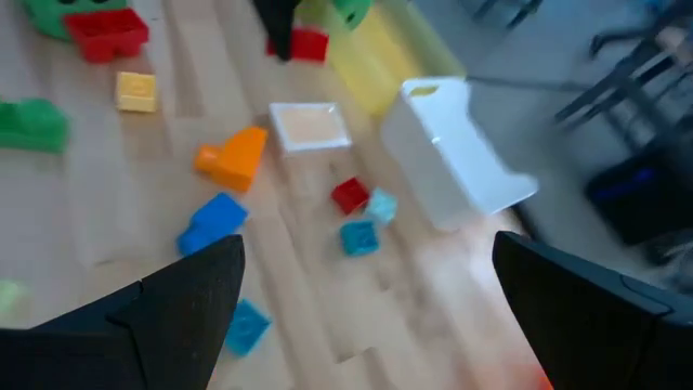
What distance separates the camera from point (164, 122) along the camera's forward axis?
36.0 centimetres

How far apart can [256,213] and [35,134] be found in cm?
19.0

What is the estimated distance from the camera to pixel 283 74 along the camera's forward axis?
0.473 m

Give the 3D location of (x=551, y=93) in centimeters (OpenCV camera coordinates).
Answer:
(178.4, -85.6, 302.8)

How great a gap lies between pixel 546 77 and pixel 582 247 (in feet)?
5.715

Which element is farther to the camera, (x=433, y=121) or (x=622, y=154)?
(x=622, y=154)

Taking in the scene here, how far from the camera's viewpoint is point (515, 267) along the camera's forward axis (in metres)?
0.096

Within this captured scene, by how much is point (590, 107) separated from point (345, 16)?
301.3cm

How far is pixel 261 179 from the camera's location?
0.379m

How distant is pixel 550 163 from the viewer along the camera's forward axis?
96.91 inches

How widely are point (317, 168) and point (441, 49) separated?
32.8 centimetres

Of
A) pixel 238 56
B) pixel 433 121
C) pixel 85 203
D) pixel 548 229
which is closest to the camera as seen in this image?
pixel 85 203

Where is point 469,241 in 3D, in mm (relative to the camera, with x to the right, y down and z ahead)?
(166, 65, 473)

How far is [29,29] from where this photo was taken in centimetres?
34.5

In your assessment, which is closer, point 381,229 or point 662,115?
point 381,229

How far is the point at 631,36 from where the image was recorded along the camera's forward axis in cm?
379.2

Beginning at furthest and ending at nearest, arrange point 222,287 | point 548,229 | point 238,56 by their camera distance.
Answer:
point 548,229 → point 238,56 → point 222,287

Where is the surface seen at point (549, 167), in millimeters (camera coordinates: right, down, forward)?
(1414, -176, 2429)

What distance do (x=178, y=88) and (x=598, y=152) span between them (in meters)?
3.334

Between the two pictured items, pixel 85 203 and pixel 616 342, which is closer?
pixel 616 342

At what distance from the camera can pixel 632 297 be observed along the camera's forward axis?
65mm

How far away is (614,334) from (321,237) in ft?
1.050

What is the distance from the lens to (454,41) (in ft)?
8.950
